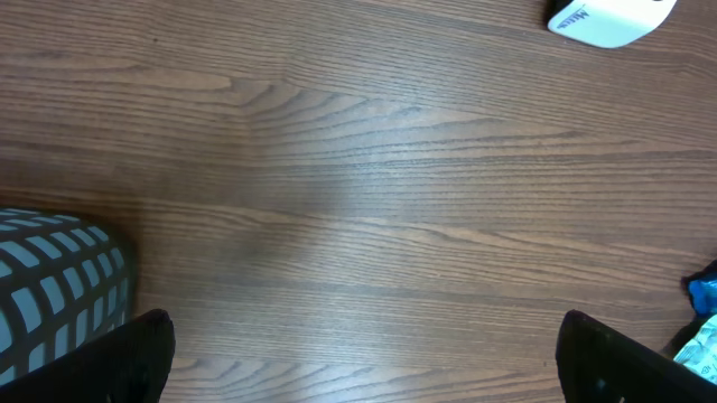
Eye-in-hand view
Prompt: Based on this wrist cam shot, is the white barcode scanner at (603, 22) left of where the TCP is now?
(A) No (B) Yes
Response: A

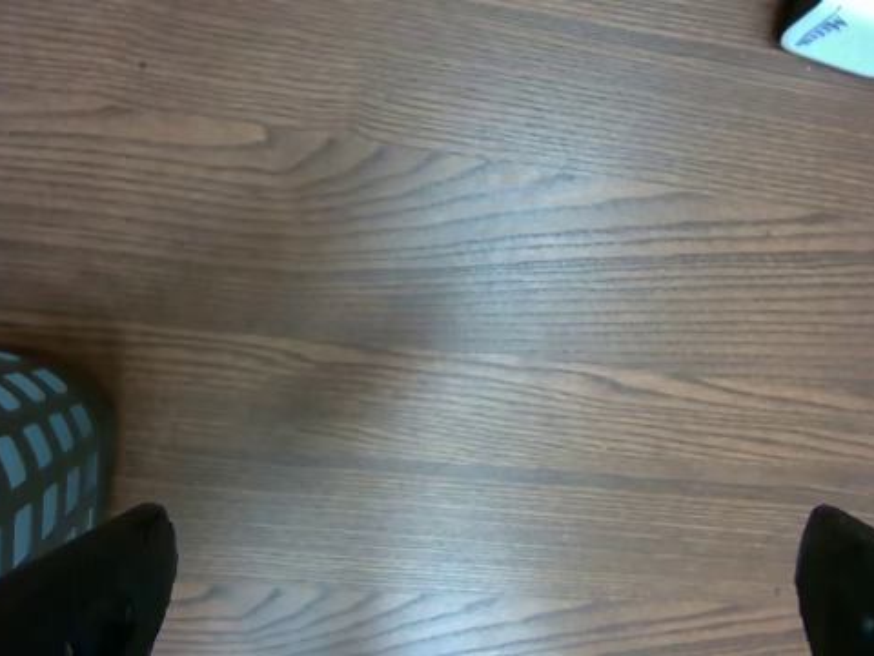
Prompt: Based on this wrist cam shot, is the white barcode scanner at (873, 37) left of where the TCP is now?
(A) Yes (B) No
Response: B

